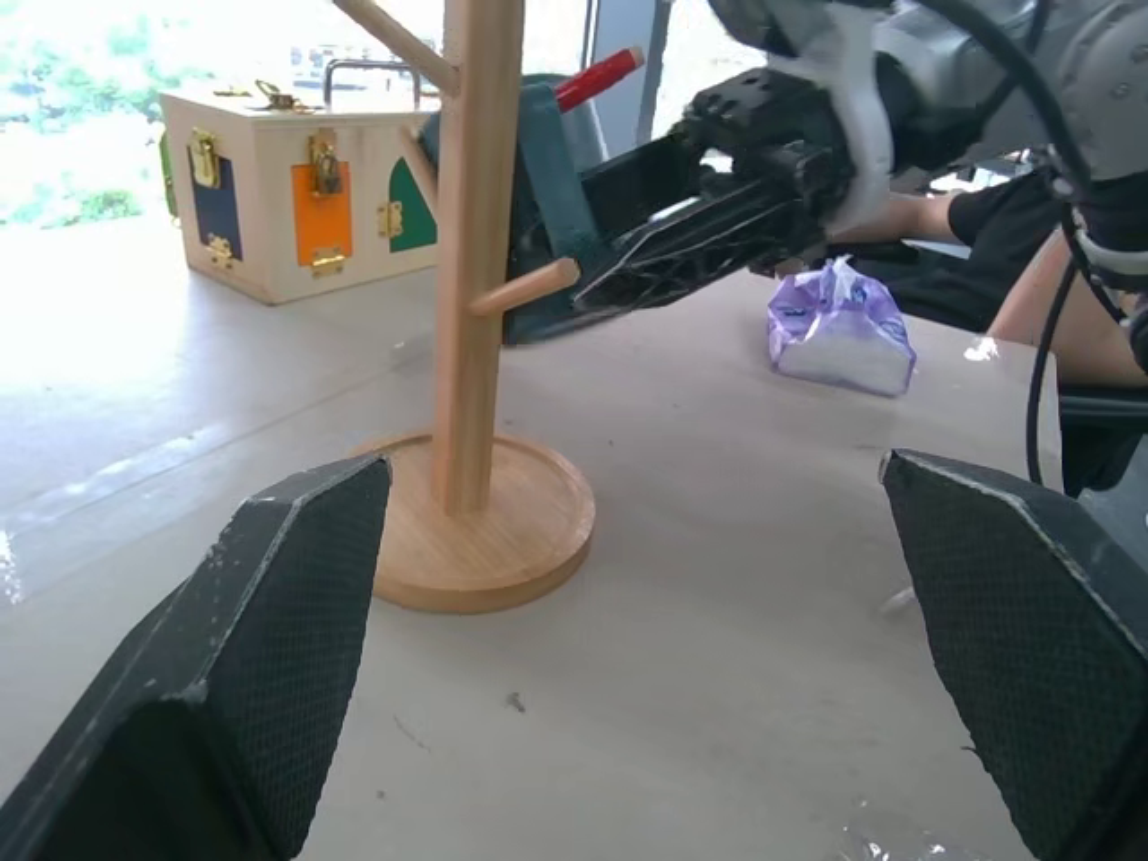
Can I get the width of the crumpled purple bag (millimeters)? Use a full sentence.
To fit around the crumpled purple bag, the fingers should spread 102 mm.
How distant is the pale table from the wooden box (millimeters)? Use a full sentence.
The wooden box and the pale table are 390 mm apart.
Can you estimate how far the crumpled purple bag is from the wooden mug tree (millimeters)? Use a full sentence.
The estimated distance from the crumpled purple bag to the wooden mug tree is 316 mm.
Estimate how far from the lens the pale table is. (in millimeters) Use a full sentence.
Relative to the camera, the pale table sits at a depth of 291 mm.
